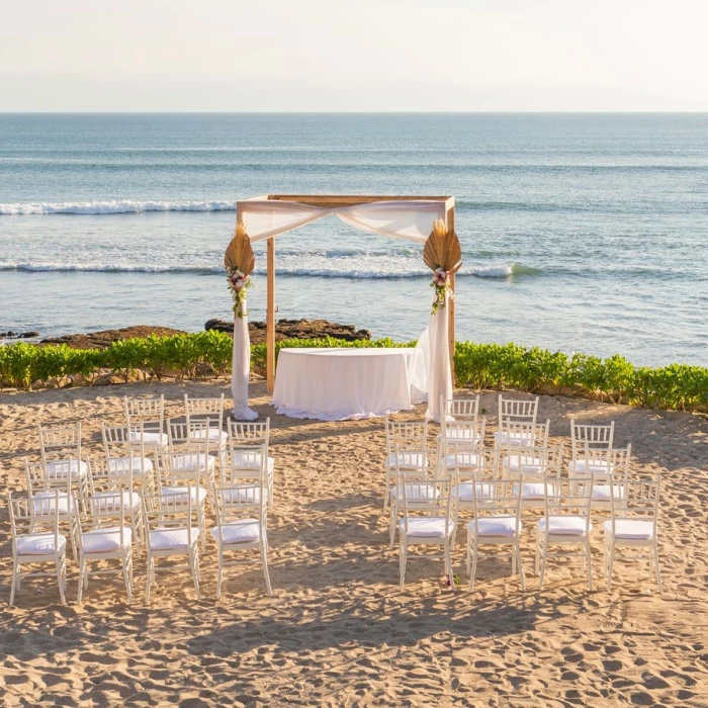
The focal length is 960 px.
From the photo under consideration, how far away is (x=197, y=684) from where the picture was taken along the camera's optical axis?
21.5ft

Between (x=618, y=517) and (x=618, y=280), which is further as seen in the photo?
(x=618, y=280)

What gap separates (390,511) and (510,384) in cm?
594

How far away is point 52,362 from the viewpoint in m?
15.3

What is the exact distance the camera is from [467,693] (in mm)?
6441

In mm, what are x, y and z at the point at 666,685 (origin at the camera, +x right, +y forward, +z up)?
(2128, 6531, -2260)

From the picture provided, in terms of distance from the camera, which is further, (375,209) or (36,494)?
(375,209)

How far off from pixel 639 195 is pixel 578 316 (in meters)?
29.1

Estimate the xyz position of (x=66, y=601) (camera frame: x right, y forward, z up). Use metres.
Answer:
(-2.39, 7.96, -2.06)

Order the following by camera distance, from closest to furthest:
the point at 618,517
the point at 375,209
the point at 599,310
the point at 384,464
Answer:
the point at 618,517, the point at 384,464, the point at 375,209, the point at 599,310

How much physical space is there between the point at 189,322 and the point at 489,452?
54.8ft

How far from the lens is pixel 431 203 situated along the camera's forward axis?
44.1ft

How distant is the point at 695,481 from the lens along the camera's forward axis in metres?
11.0

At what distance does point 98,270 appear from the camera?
1335 inches

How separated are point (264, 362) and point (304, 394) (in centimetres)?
240

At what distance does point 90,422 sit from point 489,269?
918 inches

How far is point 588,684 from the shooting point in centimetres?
655

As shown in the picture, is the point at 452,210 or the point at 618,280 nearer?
the point at 452,210

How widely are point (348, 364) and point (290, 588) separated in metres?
5.81

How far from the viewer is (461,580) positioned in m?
8.38

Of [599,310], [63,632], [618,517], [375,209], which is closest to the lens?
[63,632]

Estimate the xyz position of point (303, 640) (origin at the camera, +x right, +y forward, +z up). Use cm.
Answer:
(-38, 720, -215)

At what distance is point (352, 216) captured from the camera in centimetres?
1395
